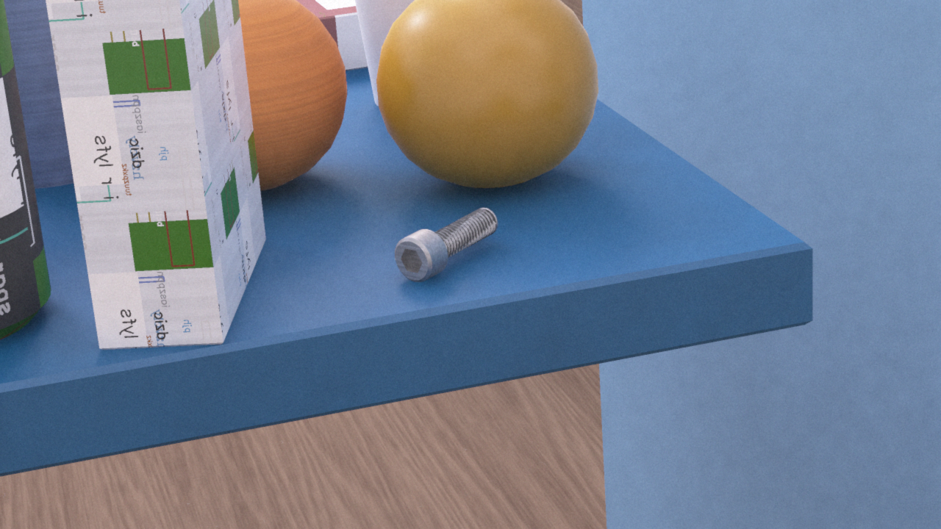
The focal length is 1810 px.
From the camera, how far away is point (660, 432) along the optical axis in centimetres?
133.7

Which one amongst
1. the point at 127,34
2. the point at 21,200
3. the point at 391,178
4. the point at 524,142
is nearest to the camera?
the point at 127,34

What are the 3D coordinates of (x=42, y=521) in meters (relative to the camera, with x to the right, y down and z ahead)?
(-0.416, 0.250, 1.756)

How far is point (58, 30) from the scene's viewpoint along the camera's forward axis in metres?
0.519

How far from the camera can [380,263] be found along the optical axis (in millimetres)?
610

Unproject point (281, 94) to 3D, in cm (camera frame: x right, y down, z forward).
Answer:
(-6.8, -6.1, 65.1)

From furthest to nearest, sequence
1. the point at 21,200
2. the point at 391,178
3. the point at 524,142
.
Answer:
the point at 391,178 > the point at 524,142 > the point at 21,200

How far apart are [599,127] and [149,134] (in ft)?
0.842

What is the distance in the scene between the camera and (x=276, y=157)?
0.661 metres

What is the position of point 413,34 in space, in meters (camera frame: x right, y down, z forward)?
(-0.020, -0.082, 0.645)

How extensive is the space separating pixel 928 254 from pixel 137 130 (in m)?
0.499

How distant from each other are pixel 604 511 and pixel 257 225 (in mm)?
1121

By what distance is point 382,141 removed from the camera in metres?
0.742

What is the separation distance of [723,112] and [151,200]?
0.645m

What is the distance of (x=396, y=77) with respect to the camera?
2.126 ft

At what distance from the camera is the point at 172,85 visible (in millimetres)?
524

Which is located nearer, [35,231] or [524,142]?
[35,231]

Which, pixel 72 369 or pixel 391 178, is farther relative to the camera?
pixel 391 178

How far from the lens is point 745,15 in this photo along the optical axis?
1069mm

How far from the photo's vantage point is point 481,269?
1.963 feet

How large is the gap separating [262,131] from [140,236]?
0.120 metres

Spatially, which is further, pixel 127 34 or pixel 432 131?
pixel 432 131

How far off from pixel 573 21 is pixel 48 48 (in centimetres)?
20.1
